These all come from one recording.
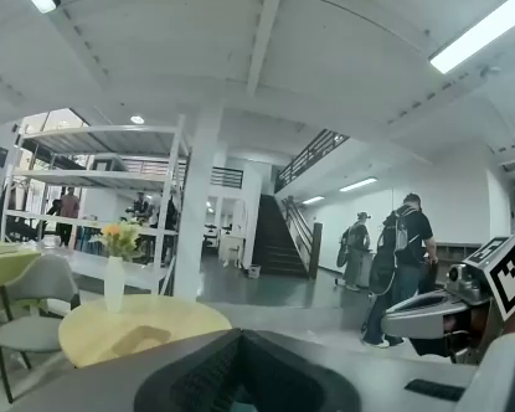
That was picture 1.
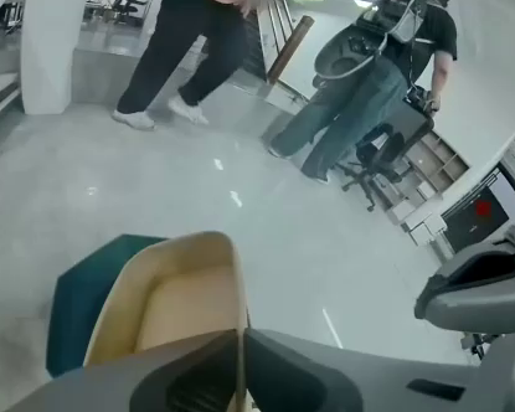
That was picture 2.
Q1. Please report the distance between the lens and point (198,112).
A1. Approx. 0.93 m

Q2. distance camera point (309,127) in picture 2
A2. Approx. 1.34 m

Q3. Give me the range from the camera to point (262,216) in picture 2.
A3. Approx. 0.85 m

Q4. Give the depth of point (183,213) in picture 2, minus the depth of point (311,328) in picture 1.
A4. -1.34 m

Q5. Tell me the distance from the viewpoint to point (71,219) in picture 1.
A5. Approx. 1.13 m

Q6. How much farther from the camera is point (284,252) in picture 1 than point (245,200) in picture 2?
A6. 3.79 m

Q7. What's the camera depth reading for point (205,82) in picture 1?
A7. Approx. 2.08 m

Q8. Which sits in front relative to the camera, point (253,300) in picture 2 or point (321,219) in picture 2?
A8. Point (253,300) in picture 2

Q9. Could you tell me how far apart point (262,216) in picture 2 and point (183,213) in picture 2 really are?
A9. Approx. 0.36 m

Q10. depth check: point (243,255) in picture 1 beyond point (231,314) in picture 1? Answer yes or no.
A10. Yes

